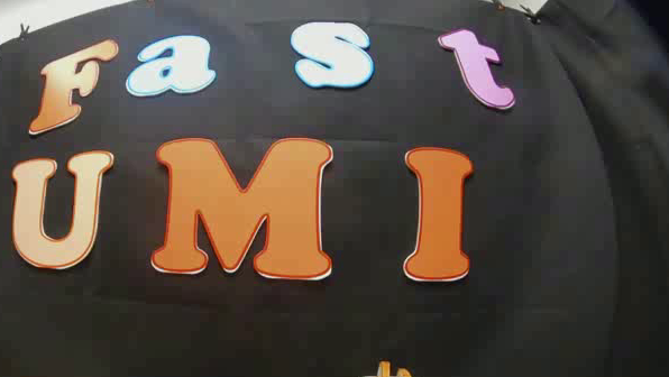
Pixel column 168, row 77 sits 82.2cm from the camera.
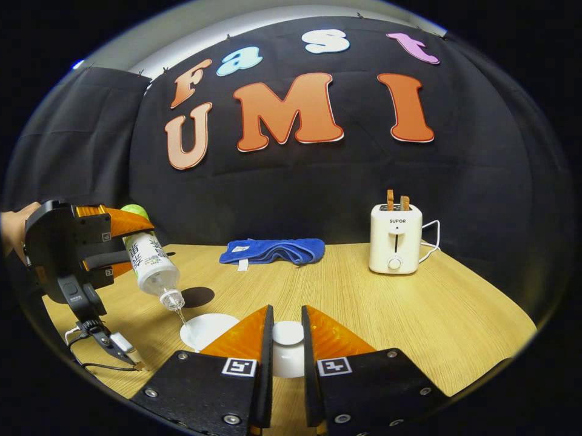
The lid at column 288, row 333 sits 10.5cm from the camera.
